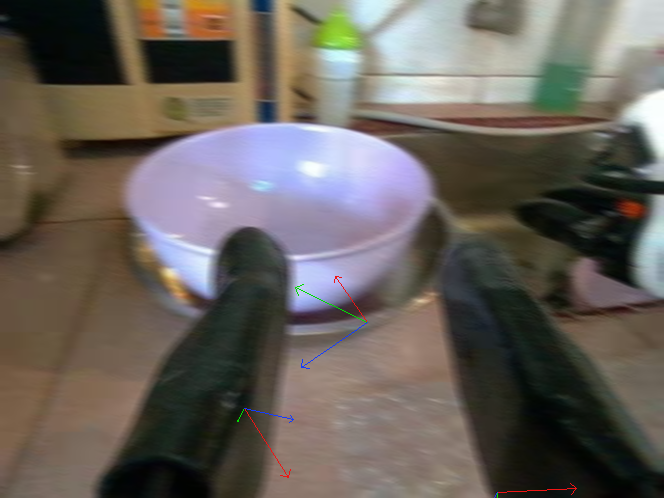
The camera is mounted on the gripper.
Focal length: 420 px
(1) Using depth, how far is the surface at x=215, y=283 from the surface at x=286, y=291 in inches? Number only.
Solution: 0.7
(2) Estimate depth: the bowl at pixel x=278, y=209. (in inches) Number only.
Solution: 10.2
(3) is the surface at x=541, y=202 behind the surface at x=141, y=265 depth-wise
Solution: Yes.
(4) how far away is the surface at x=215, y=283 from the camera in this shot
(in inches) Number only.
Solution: 3.7
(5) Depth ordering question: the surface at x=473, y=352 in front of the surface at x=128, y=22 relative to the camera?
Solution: Yes.
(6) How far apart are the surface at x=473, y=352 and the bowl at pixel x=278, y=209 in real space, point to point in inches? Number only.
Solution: 7.7
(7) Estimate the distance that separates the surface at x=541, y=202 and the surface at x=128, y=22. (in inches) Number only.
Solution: 12.7
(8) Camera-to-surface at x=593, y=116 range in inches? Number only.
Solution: 22.5
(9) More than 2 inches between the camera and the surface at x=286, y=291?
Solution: Yes.
